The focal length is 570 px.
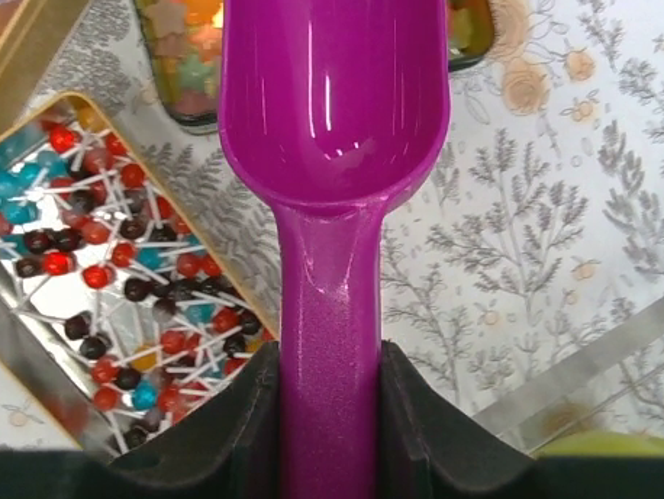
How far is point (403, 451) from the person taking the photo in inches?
3.11

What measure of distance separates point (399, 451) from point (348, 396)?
0.100ft

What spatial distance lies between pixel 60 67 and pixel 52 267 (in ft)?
0.357

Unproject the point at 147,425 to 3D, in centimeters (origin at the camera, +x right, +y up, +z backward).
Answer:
(-10.5, -10.0, -31.8)

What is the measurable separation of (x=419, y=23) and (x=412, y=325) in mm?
226

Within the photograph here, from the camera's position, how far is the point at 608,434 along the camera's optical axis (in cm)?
29.5

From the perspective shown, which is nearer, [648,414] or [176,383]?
[176,383]

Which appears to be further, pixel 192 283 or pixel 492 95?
pixel 492 95

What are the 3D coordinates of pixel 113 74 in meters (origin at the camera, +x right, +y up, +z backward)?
(-0.120, 0.096, -0.319)

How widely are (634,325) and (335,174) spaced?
0.753 ft

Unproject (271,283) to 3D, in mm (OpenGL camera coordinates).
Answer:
(-35, -20, -338)

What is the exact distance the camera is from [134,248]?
12.42 inches

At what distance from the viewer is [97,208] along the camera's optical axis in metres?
0.310

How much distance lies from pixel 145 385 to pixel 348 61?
9.05 inches

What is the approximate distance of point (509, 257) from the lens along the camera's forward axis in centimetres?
35.4

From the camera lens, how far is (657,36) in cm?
35.6

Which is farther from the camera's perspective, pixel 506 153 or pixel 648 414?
pixel 648 414

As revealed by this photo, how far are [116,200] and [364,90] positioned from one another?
195 mm

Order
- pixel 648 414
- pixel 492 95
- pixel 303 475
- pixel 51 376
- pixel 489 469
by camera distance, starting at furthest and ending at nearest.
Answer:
pixel 648 414 → pixel 492 95 → pixel 51 376 → pixel 303 475 → pixel 489 469

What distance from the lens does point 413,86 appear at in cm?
15.3

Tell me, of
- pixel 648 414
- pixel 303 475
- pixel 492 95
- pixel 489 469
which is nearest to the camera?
pixel 489 469

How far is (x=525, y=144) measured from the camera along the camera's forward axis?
350mm

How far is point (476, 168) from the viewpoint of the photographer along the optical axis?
1.140 feet
